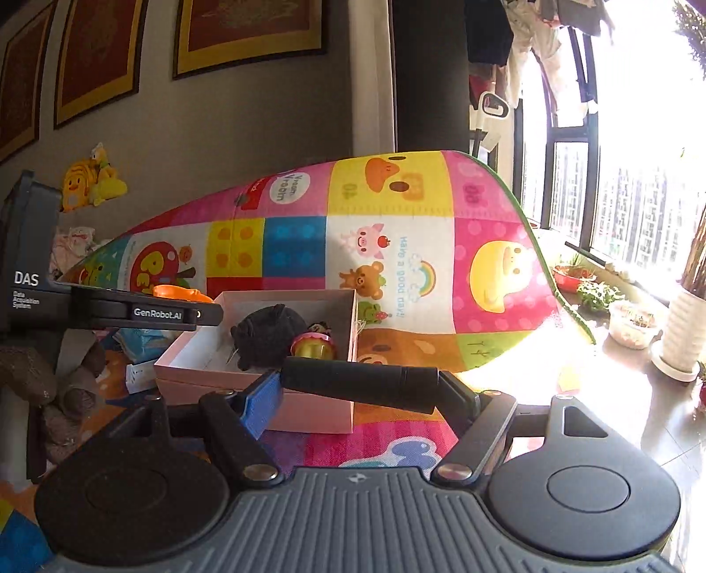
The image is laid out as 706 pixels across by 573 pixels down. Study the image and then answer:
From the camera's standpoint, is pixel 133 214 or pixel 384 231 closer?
pixel 384 231

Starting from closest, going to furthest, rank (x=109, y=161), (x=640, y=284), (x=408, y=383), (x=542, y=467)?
(x=542, y=467), (x=408, y=383), (x=109, y=161), (x=640, y=284)

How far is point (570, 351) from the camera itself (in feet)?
1.441

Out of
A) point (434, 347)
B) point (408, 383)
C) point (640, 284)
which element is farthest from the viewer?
point (640, 284)

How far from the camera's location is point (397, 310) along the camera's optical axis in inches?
20.35

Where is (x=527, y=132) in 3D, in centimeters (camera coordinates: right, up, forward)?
(176.9, 173.6, 279.2)

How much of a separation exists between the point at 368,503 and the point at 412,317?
47.3 cm

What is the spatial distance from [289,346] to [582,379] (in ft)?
1.382

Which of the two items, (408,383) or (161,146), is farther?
(161,146)

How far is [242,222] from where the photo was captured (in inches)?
20.27

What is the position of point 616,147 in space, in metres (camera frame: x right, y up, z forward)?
(1.896, 1.100, 1.658)

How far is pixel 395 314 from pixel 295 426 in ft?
0.887

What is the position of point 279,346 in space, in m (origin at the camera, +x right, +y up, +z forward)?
(-0.091, -0.056, 0.375)

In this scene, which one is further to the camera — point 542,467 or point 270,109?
point 270,109

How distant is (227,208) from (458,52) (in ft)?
2.939

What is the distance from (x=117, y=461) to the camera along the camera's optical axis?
0.049 m

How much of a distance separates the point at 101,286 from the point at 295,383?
602 millimetres

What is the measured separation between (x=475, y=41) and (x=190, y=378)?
2.237 m

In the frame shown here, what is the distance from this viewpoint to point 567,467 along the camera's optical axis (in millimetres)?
51

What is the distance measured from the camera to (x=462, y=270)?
0.511 metres

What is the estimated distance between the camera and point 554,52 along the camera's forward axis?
4.706ft

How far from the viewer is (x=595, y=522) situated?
0.114ft

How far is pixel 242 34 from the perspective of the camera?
1.009 metres
